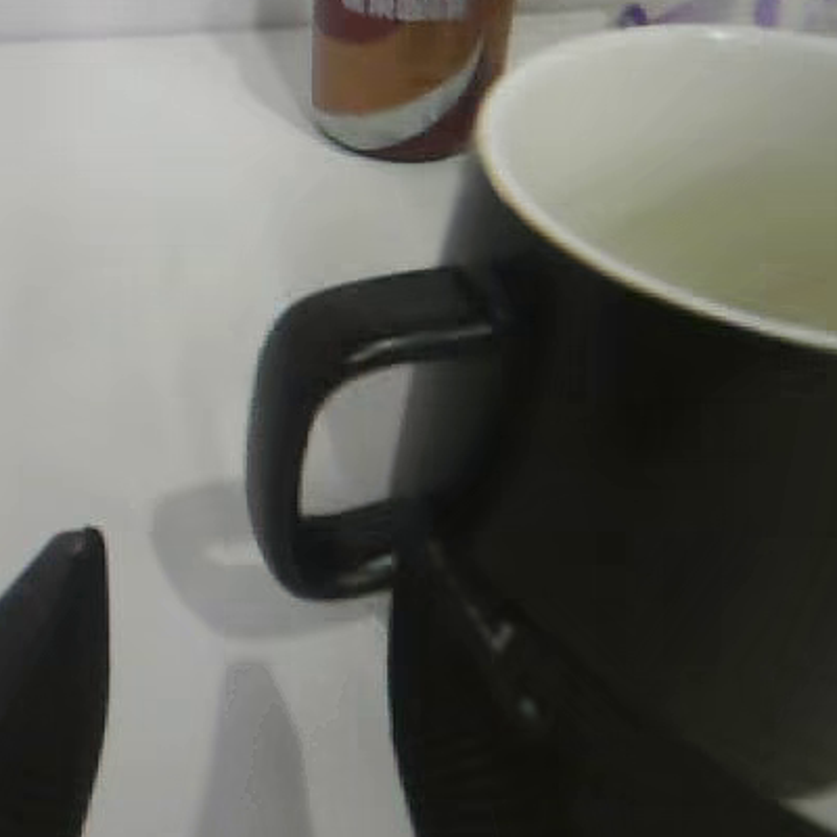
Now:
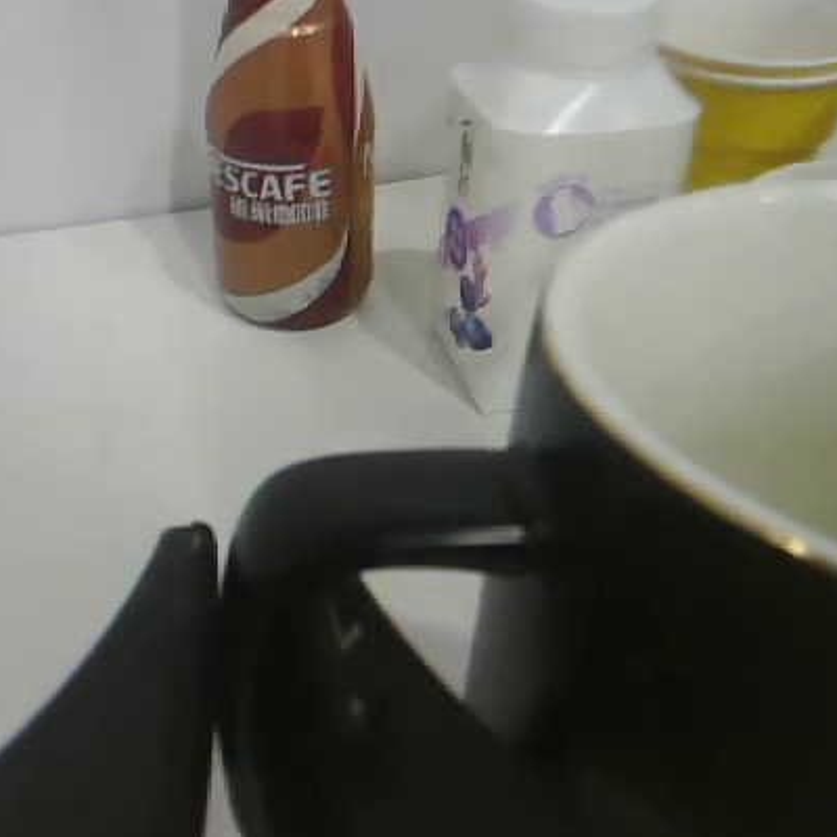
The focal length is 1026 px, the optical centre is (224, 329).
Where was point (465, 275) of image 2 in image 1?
hidden
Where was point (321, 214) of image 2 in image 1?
[455, 10]
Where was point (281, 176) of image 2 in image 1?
out of view
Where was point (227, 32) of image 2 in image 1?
out of view
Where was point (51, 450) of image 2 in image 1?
[107, 272]
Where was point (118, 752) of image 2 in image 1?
on the gripper
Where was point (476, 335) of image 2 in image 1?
hidden
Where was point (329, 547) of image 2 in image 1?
on the gripper
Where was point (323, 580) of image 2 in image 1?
on the gripper
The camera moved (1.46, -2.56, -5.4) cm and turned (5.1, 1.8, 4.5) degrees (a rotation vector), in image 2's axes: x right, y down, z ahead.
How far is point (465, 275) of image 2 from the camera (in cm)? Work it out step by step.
Match in image 1: hidden, so can't triangulate
Depth by eye: about 30.8 cm
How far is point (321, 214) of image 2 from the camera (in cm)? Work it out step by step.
Match in image 1: (455, 10)
Lens distortion: small
Without the rotation = (455, 10) rotated by (-5.1, -1.8, -4.5) degrees = (395, 94)
Disparity in y = 94 - 214 = -120 px
Pixels from centre = 94 - 329 = -235 px
Depth = (focal length * move down - pixels from centre * move ahead) / disparity = (1026 * (-2.56) - (-235) * (-5.4)) / (-120) = (-2626.56 - 1269) / (-120) = -3895.56 / (-120) = 32.5 cm
